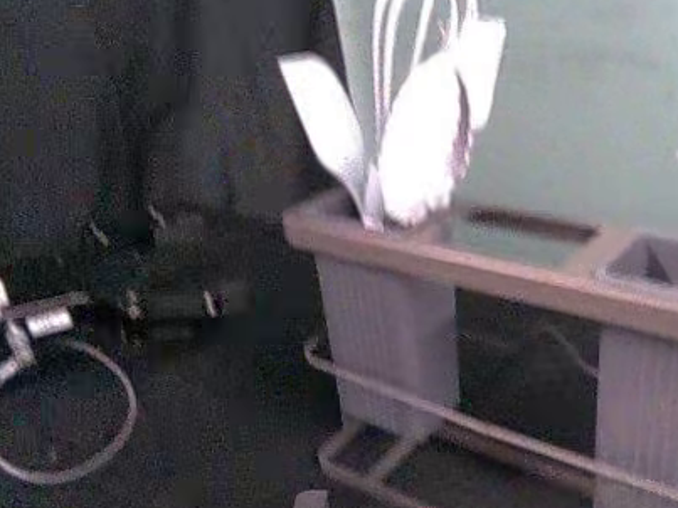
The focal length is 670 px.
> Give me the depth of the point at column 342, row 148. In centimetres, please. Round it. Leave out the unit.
34
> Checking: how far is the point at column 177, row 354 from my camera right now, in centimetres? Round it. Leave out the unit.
54
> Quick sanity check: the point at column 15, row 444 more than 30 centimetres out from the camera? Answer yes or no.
Yes
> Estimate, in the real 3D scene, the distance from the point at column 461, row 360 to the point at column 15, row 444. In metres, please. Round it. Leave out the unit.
0.31
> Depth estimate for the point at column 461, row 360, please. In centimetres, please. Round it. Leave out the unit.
49
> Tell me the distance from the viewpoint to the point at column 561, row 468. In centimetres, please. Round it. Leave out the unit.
36
